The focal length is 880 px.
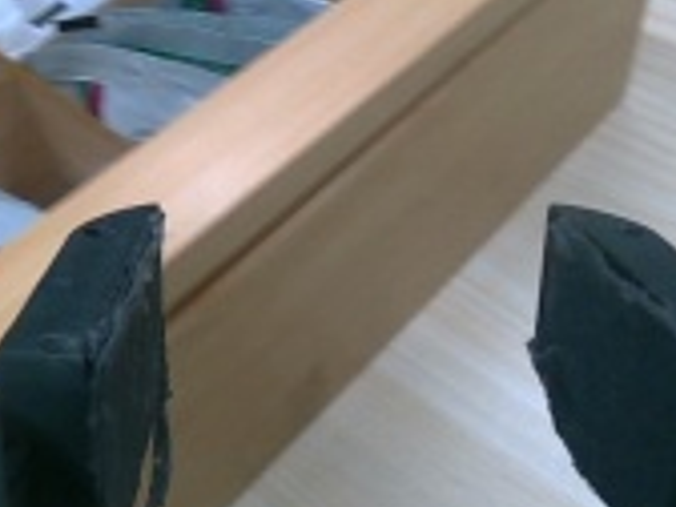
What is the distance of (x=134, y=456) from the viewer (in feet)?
0.267

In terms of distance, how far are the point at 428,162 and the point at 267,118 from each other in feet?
0.162

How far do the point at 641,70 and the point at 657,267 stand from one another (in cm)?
22.3

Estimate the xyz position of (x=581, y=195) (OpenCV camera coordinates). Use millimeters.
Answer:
(70, -17, 258)

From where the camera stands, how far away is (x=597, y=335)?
8.8 cm

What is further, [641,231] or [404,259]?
[404,259]

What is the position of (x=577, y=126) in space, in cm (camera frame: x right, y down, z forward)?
(7.0, -3.7, 26.0)

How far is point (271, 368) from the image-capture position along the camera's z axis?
18.6cm

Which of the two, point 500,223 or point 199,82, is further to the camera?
point 500,223

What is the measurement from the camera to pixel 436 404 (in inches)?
8.70

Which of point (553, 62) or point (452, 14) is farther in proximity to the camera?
point (553, 62)

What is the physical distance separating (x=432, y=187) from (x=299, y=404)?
59mm

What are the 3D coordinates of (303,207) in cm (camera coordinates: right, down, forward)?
(-0.7, -0.9, 16.5)

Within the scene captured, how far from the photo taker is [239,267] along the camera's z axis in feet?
0.516

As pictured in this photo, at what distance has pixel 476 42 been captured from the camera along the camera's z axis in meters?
0.182

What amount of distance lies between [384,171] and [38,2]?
113mm

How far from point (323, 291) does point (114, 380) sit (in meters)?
0.114

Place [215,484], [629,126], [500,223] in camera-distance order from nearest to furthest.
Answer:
[215,484]
[500,223]
[629,126]

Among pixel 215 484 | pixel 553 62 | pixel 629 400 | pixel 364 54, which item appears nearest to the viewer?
pixel 629 400

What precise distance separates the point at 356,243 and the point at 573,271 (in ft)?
0.322

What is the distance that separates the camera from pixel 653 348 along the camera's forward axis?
0.078m

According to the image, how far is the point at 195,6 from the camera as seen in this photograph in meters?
0.207

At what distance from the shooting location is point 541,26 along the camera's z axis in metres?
0.204
